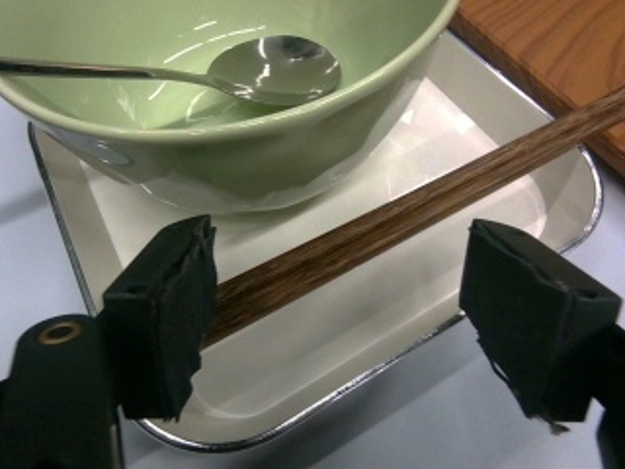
Depth estimate for the round light green bowl at x=209, y=108, please.
15.3 centimetres.
Camera-wise, the spot at x=166, y=24 or the spot at x=514, y=442, which is closer?
The spot at x=514, y=442.
nearer the camera? the spot at x=221, y=442 or the shiny silver spoon at x=266, y=73
The spot at x=221, y=442.
Which is more close to camera, the spot at x=18, y=45 or the spot at x=47, y=233?
The spot at x=18, y=45.
